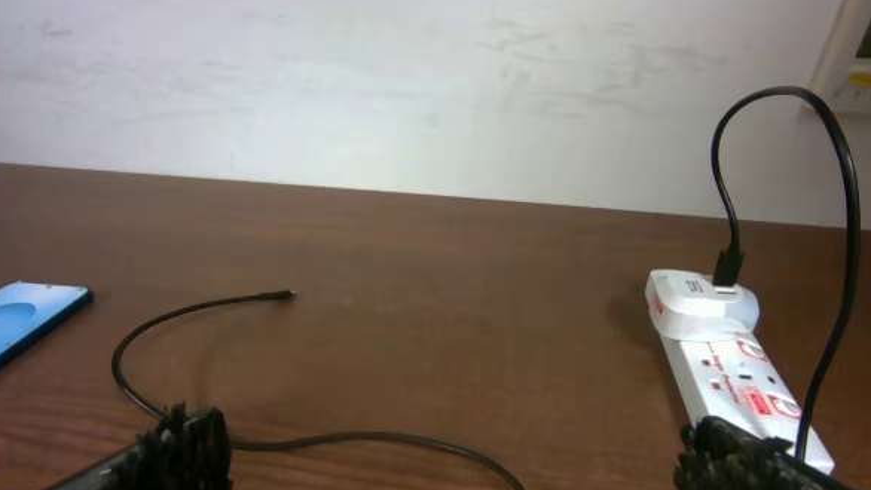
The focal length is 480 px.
Prompt: Left/right offset of the phone with respect to the end effector? A rough figure will do.
Response: 341 millimetres left

Prompt: Question for the scene: gripper goes 100 millimetres ahead in its facing direction — is the phone still beyond it? (Y/N)
Response: Y

Prompt: Align with the white plug block near (730, 382): left or right?
Response: right

Prompt: Approach-axis distance from fingertips to the white plug block near (730, 382), please. A rough figure will do.
Response: 183 millimetres

